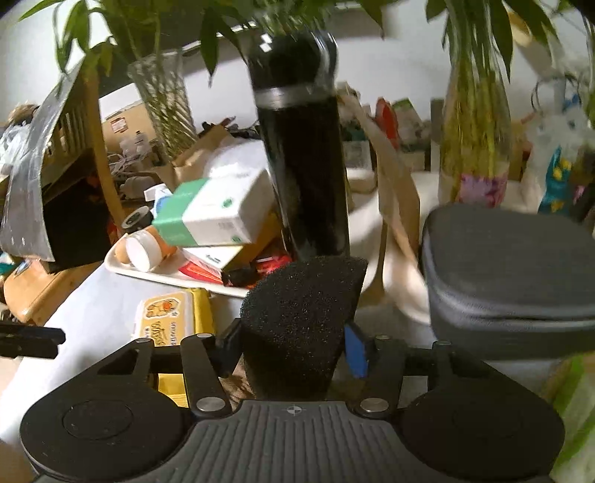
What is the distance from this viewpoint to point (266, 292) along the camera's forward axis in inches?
5.12

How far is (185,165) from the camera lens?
0.41 meters

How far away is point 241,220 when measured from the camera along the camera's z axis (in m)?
0.28

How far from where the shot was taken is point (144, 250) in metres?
0.32

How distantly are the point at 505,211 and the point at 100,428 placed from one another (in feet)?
1.06

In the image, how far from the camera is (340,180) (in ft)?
0.73

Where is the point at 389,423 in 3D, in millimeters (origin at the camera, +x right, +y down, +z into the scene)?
(20, 36, 50)

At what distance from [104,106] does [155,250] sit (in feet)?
4.27

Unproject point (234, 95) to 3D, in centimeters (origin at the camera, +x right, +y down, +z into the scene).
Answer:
(-21.6, -58.2, 86.0)

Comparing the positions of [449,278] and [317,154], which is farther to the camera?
[317,154]

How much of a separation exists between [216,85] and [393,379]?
42.33 inches

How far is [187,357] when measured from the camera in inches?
3.06

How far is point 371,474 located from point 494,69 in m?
0.39

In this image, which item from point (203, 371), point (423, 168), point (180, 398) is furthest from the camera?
point (423, 168)

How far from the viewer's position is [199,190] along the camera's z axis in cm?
32.4

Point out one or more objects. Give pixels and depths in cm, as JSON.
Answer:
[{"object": "black foam sponge", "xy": [303, 316], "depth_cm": 12.2}, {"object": "grey zip case", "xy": [513, 275], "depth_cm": 15.3}]

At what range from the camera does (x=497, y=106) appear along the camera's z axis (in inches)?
9.20

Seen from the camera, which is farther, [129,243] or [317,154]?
[129,243]
